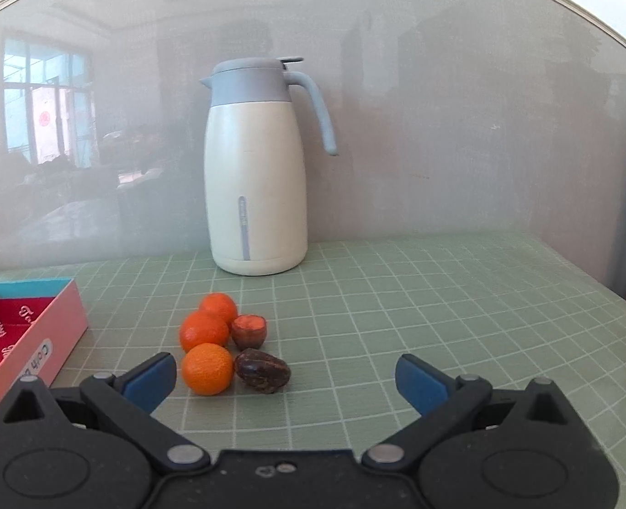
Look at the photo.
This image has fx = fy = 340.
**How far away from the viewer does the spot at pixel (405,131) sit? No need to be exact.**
19 inches.

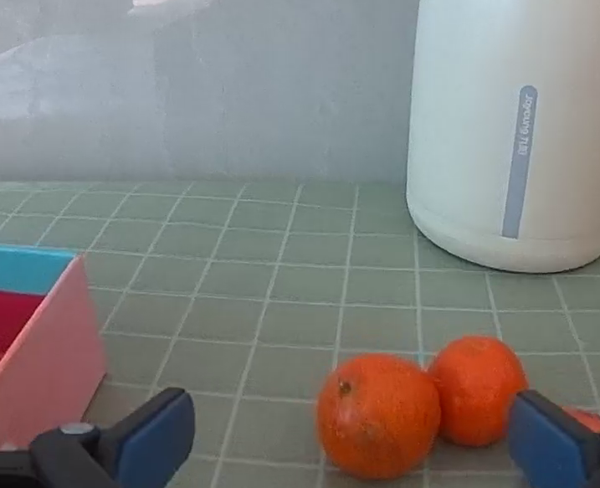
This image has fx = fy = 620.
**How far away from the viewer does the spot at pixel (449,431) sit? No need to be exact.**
8 inches.

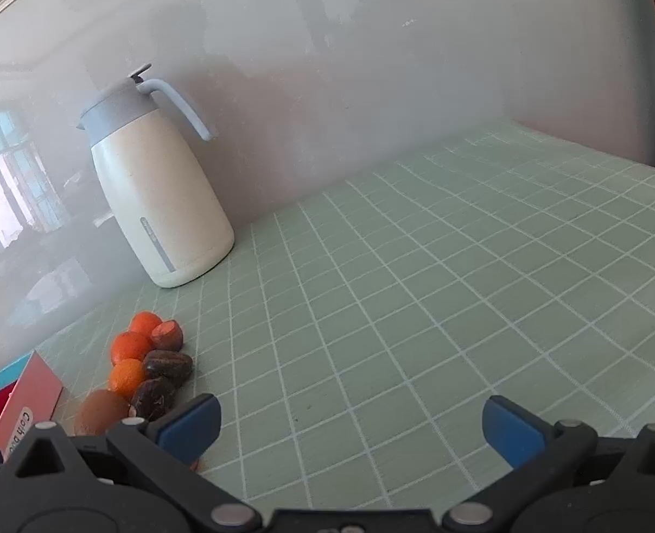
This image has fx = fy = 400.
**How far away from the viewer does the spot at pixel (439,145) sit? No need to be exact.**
22 inches.

